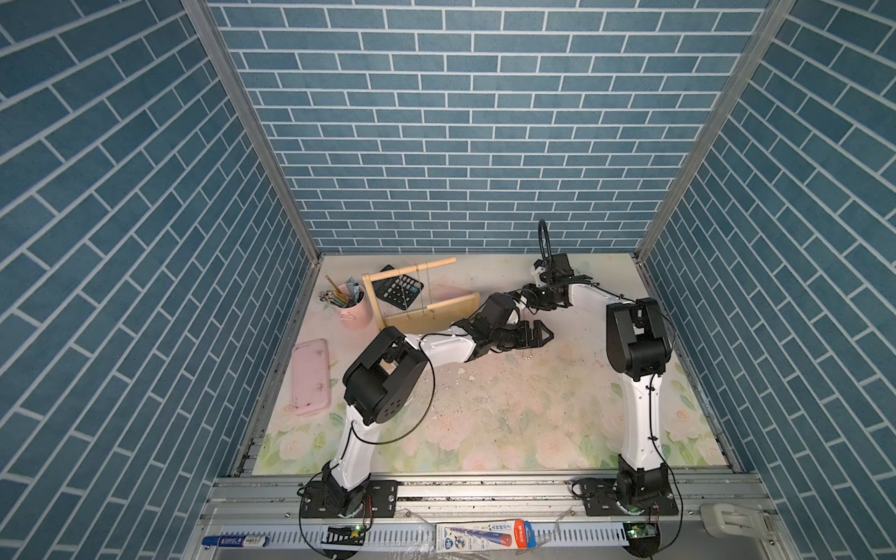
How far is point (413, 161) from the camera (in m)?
0.988
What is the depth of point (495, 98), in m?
0.857
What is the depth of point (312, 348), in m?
0.965
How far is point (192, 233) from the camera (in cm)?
70.7
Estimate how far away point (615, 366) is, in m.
0.639
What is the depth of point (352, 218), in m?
1.144
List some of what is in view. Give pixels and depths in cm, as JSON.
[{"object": "aluminium front rail", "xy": [275, 518], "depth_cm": 74.1}, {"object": "pink pen holder cup", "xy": [359, 316], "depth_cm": 98.1}, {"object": "black calculator", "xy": [400, 292], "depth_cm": 109.6}]
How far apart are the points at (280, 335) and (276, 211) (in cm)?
37.9
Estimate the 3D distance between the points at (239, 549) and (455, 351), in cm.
59.6
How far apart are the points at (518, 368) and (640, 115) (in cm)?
74.7
